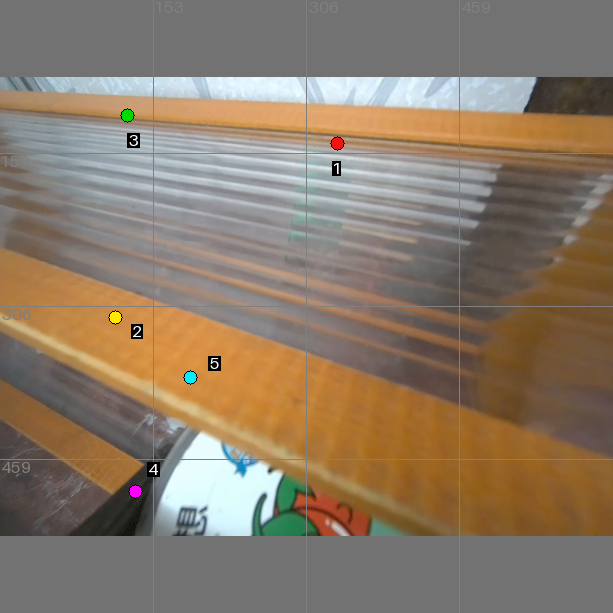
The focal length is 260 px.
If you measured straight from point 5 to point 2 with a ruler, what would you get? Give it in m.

approx. 0.03 m

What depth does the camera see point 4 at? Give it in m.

approx. 0.07 m

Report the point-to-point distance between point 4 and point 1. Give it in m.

approx. 0.14 m

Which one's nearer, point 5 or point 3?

point 5

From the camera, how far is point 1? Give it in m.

approx. 0.12 m

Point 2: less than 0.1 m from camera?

yes

